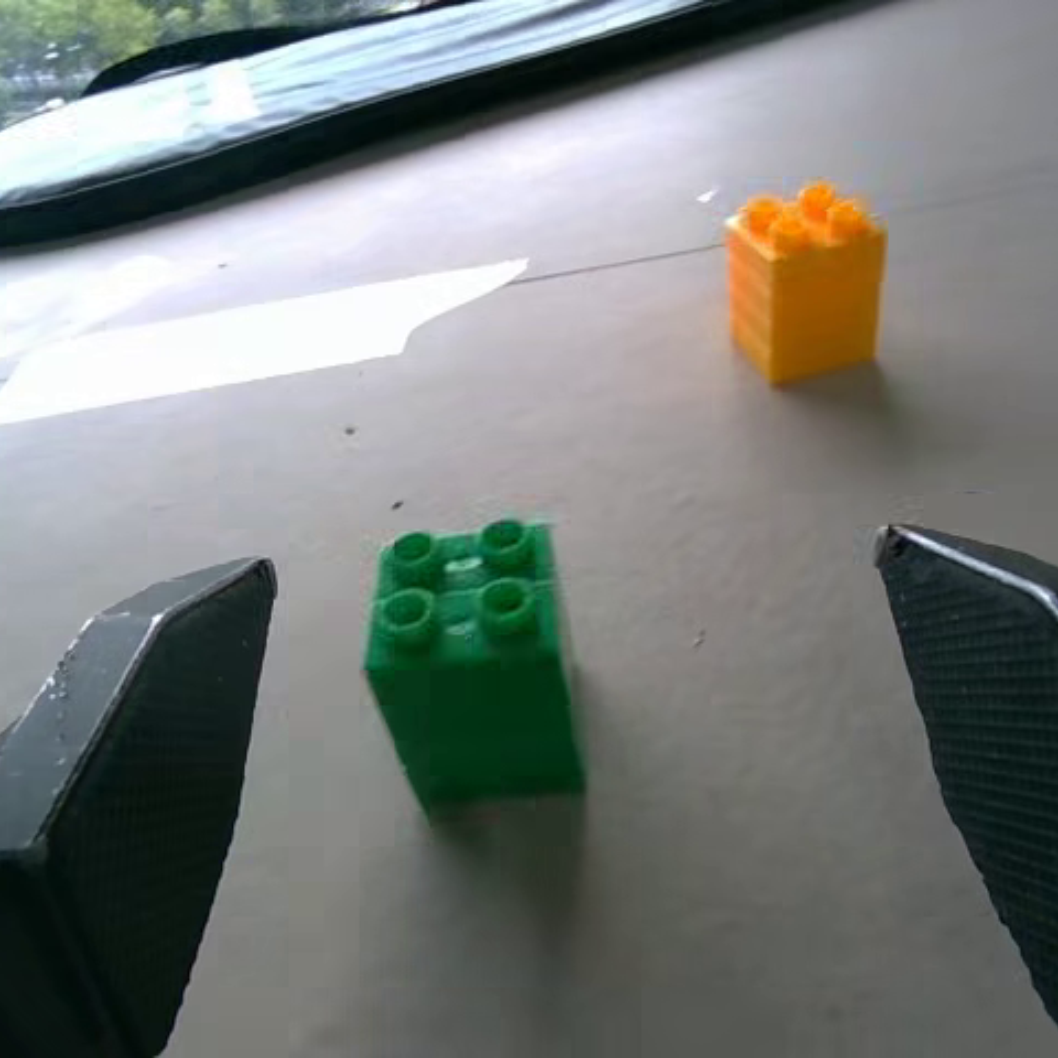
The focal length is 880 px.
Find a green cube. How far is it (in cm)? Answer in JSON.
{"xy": [472, 657], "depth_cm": 12.8}
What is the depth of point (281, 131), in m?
0.457
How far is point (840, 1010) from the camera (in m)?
0.110
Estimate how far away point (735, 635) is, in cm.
16.7
